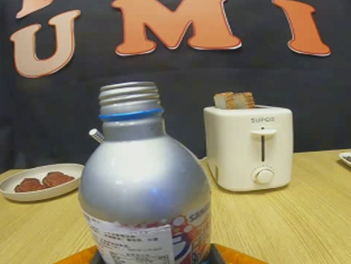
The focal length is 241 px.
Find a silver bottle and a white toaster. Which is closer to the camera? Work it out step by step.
Silver bottle: at (145, 193), depth: about 9.9 cm
White toaster: at (249, 145), depth: about 33.5 cm
Depths: 9.9 < 33.5
Closer: silver bottle
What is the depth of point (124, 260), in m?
0.113
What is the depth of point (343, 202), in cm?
26.6
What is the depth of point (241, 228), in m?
0.267
